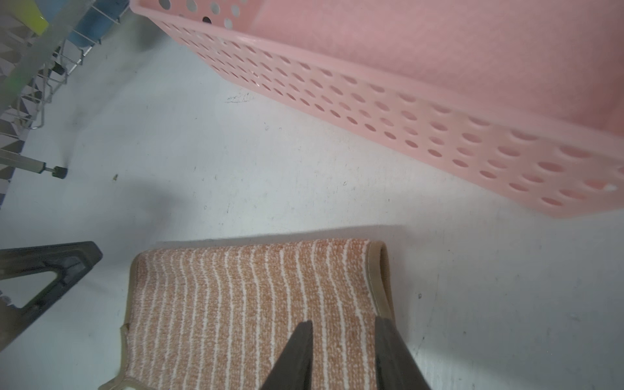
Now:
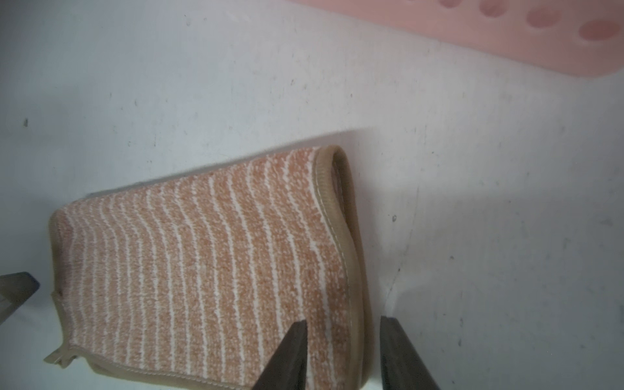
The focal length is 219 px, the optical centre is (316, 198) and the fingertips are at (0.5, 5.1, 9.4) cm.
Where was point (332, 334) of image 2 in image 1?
[369, 387]
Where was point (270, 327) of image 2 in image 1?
[317, 376]
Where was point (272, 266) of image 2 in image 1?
[322, 324]
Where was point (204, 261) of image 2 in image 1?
[264, 314]
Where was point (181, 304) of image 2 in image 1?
[239, 349]
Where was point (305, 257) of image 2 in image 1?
[350, 320]
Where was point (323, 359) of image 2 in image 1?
out of view
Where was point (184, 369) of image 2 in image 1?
out of view
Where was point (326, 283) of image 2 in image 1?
[366, 344]
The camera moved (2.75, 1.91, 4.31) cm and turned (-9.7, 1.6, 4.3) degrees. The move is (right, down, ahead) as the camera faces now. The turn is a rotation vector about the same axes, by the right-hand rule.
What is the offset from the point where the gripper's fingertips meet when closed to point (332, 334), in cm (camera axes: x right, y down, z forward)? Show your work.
Same point in image 1: (369, 387)
Lens distortion: small
With the camera's turn undone = (369, 387) rotated by (9.7, -1.6, -4.3) degrees = (368, 326)
Shift in x = 368 - 332 = 36 px
Pixels from centre = 368 - 316 = 52 px
Depth = (focal length · move right - pixels from centre · move ahead) / shift = (219 · 2.75 - 52 · 4.31) / 36 = (602.25 - 224.12) / 36 = 378.13 / 36 = 10.5 cm
Right of the camera ≈ 0.7 cm
Down from the camera ≈ 6.1 cm
Offset = (right, down, depth) - fingertips = (0.7, 6.1, 10.5) - (0.5, 5.1, 9.4) = (0.2, 1.0, 1.1) cm
Between the fingers? maybe
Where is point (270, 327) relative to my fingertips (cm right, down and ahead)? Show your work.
Same point in image 1: (317, 376)
Lens distortion: small
With the camera's turn undone = (317, 376) rotated by (9.7, -1.6, -4.3) degrees = (322, 321)
Shift in x = 322 - 270 = 52 px
Pixels from centre = 322 - 316 = 6 px
Depth = (focal length · move right - pixels from centre · move ahead) / shift = (219 · 2.75 - 6 · 4.31) / 52 = (602.25 - 25.86) / 52 = 576.39 / 52 = 11.1 cm
Right of the camera ≈ -2.4 cm
Down from the camera ≈ 6.1 cm
Offset = (right, down, depth) - fingertips = (-2.4, 6.1, 11.1) - (0.5, 5.1, 9.4) = (-2.9, 1.0, 1.7) cm
Between the fingers? maybe
